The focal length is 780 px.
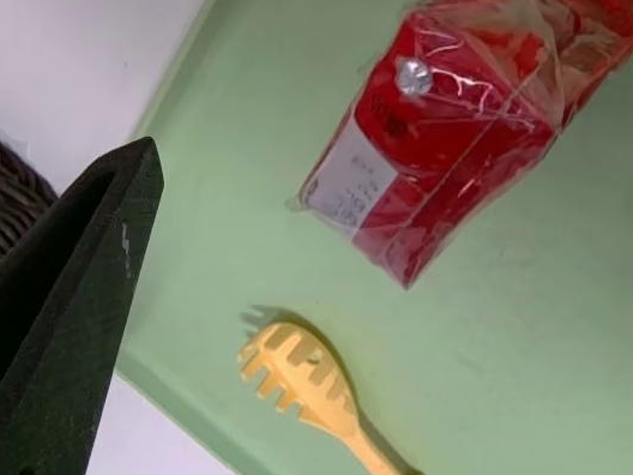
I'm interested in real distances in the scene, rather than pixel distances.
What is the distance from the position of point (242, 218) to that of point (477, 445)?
5.02 inches

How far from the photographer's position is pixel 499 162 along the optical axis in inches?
4.58

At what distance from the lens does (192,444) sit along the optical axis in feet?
1.414

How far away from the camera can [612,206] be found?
214 millimetres

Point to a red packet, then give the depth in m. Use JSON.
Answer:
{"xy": [489, 84], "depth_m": 0.111}

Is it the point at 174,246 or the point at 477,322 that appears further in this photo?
the point at 174,246

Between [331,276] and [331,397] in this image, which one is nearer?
[331,276]

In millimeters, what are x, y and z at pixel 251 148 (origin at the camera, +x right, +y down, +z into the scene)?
(-22, -31, 274)

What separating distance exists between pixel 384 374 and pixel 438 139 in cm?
20.5

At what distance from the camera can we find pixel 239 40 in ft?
0.817

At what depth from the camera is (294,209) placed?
0.281 meters

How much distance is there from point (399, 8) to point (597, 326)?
0.117m

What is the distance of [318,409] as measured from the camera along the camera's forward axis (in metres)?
0.327

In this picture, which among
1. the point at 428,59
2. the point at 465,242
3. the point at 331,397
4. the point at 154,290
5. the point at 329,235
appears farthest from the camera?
the point at 154,290

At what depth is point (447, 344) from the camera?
281 millimetres

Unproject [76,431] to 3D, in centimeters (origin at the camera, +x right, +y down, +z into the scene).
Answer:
(-2.7, 2.2, 9.3)

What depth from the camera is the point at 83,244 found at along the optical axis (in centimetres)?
9.7

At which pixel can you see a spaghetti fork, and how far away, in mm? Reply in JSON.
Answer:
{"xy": [368, 457], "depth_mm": 326}

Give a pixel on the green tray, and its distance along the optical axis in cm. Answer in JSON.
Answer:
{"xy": [573, 392], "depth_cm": 26.3}

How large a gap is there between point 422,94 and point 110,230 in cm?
4.8
